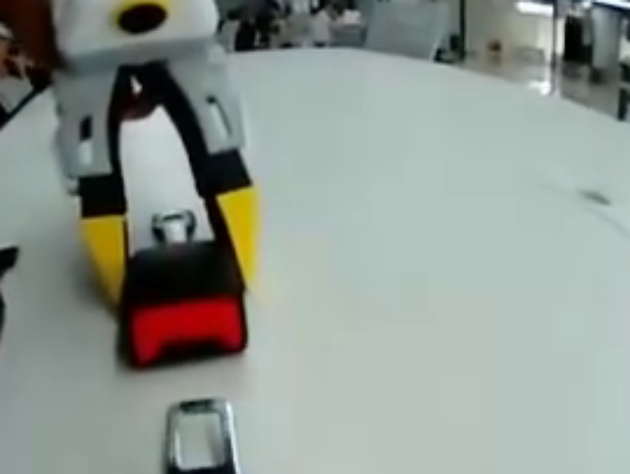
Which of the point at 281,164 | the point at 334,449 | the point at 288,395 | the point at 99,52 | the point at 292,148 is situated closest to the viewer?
the point at 334,449

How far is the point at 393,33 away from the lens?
1657 mm

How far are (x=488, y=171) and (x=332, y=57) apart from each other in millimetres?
1021

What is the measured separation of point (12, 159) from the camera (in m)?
0.534

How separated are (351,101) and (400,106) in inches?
2.81

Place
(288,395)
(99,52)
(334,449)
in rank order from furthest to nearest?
(99,52) → (288,395) → (334,449)

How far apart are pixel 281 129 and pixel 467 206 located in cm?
26.4

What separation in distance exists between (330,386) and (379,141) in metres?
0.373

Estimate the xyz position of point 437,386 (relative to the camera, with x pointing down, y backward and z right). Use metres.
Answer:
(0.056, -0.185, 0.050)

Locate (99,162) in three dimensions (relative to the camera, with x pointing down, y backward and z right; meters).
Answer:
(-0.040, -0.219, -0.100)

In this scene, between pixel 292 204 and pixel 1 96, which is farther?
pixel 1 96

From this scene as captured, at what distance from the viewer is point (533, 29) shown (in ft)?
17.459

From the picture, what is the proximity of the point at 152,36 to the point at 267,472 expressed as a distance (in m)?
0.193

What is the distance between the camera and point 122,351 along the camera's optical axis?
196 millimetres

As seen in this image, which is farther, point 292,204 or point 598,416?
point 292,204

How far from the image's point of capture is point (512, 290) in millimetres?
255

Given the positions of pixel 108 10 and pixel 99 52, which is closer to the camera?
pixel 108 10

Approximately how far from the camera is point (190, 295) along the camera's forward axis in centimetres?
18.2

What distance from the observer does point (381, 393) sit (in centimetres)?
18.0

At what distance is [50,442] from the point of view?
0.147 metres

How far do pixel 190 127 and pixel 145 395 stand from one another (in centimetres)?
13.9

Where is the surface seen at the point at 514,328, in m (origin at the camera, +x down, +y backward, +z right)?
(0.038, -0.224, 0.098)

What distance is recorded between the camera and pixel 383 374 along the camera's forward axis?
190 millimetres
